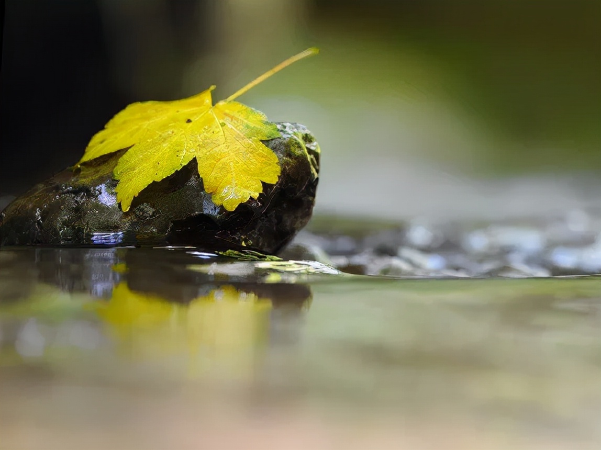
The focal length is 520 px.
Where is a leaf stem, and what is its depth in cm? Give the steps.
Position in the image: (274, 71)
Opposite edges: (224, 100), (317, 48)
Size in the image = sqrt((317 - 224)^2 + (100 - 48)^2) = 107 px
Physical size: about 5.2 cm
Depth = focal length * physical size / size in the image = 520 * 5.2 / 107 = 25.3 cm
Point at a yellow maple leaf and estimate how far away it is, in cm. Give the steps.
Position in the image: (194, 138)
Opposite edges: (84, 154), (279, 134)
Size in the image = sqrt((279 - 84)^2 + (154 - 134)^2) = 196 px
Physical size: about 7.5 cm
Depth = focal length * physical size / size in the image = 520 * 7.5 / 196 = 19.9 cm
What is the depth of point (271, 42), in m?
0.252
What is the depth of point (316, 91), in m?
0.253
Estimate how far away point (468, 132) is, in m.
0.253
